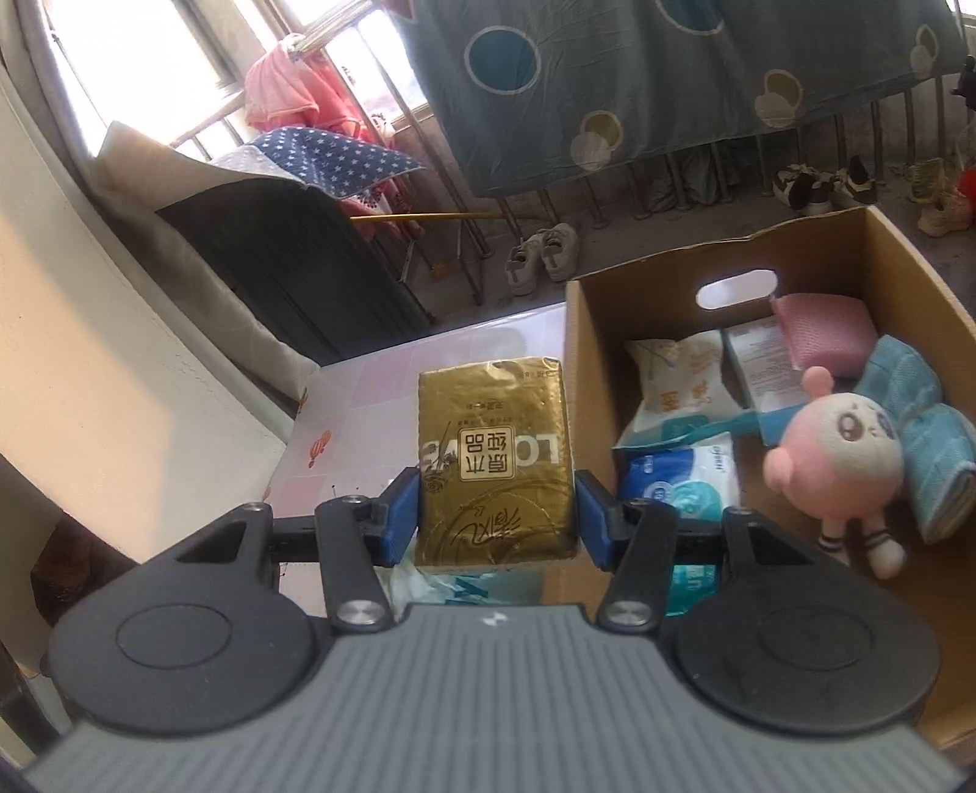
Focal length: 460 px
**If this photo were flipped top to bottom, which half would the tied white plastic bag at (689, 403) appear in, left or right? Format: JSON**
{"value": "right"}

**To slide the tied white plastic bag at (689, 403) toward the centre of the photo, which side of it should you push on, left or right? Format: JSON**
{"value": "right"}

